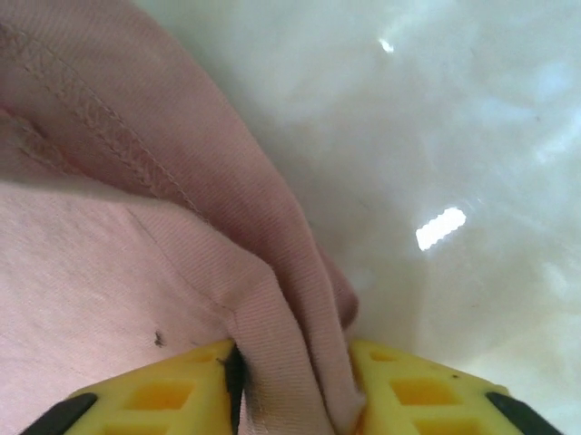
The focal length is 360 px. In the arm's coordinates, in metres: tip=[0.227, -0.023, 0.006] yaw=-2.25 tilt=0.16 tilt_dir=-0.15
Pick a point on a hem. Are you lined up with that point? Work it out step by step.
Hem: at (281, 343)
Where the gripper would land: (293, 356)
Offset right in the picture ≈ -0.002 m
Offset up in the picture ≈ 0.015 m
Picture right, in the arm's axes = (cos(yaw), sin(yaw)) = (cos(-2.25), sin(-2.25)) = (-0.628, -0.778)
Picture up, in the arm's axes = (-sin(yaw), cos(yaw)) = (0.778, -0.628)
Move = offset right × picture right + offset up × picture up = -0.002 × (-0.628, -0.778) + 0.015 × (0.778, -0.628) = (0.013, -0.008) m
New position = tip + move = (0.227, -0.023) + (0.013, -0.008) = (0.240, -0.031) m
Length of the move = √(0.013² + (-0.008)²) = 0.015 m
Lined up (within 0.02 m)? 0.015 < 0.02, so yes
